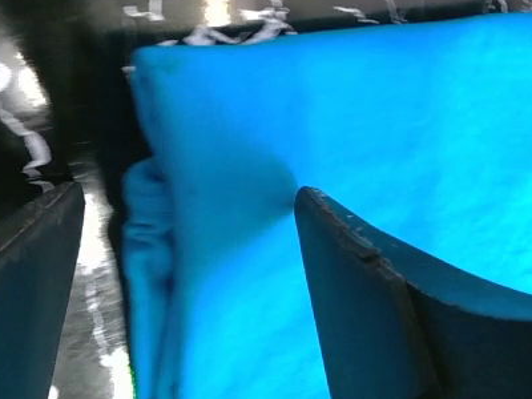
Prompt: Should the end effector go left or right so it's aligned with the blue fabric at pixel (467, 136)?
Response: right

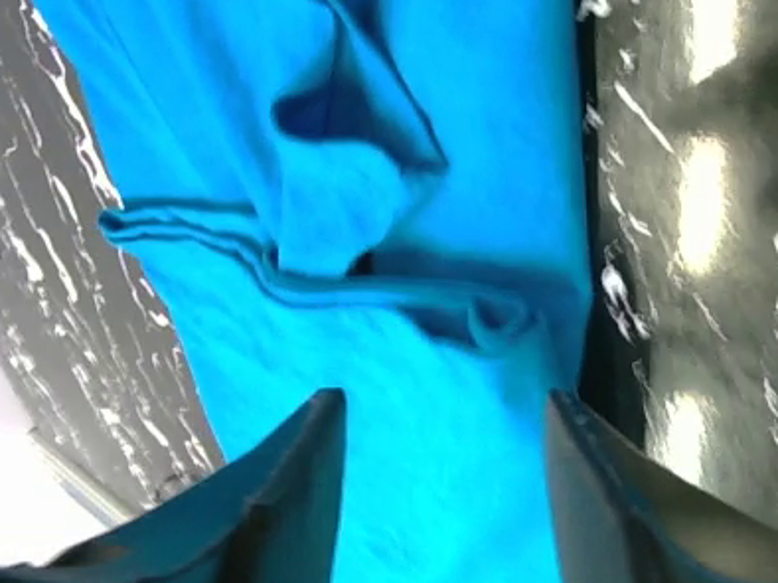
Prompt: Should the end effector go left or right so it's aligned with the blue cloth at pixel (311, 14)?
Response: left

